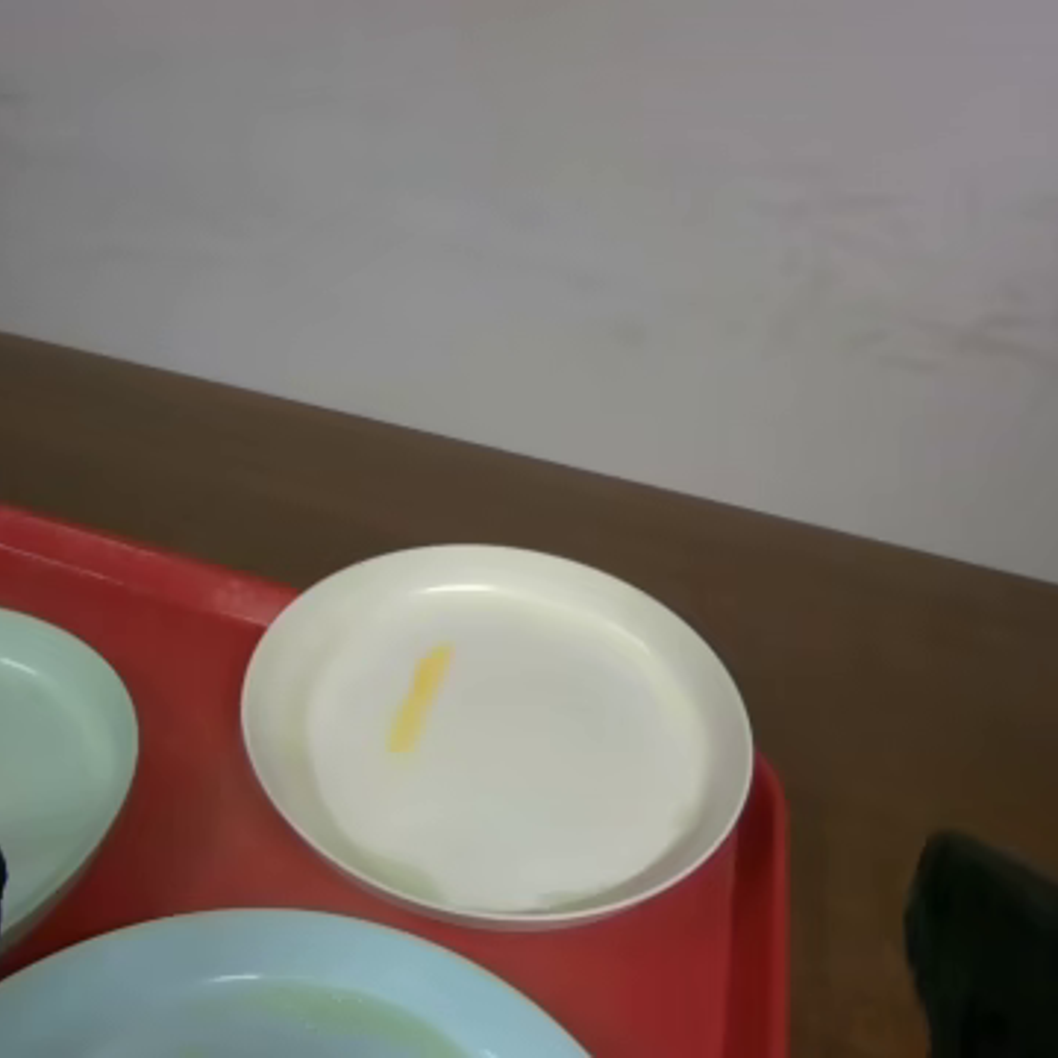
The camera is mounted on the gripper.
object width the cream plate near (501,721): 18.5 cm
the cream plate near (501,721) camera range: 37.6 cm
